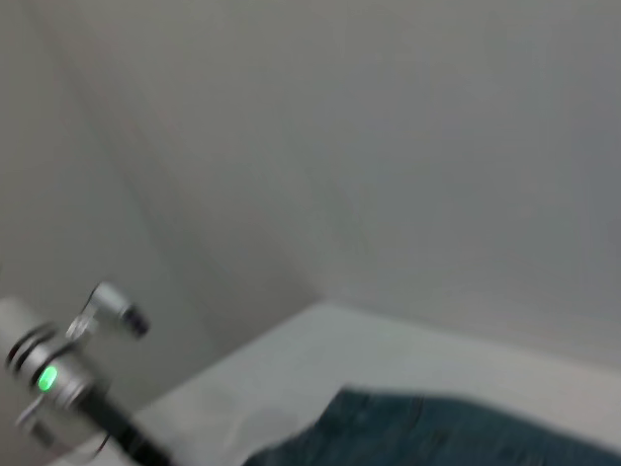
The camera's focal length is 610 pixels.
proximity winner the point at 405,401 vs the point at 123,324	point at 123,324
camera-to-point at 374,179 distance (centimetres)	69.8
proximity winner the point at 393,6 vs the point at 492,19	point at 492,19
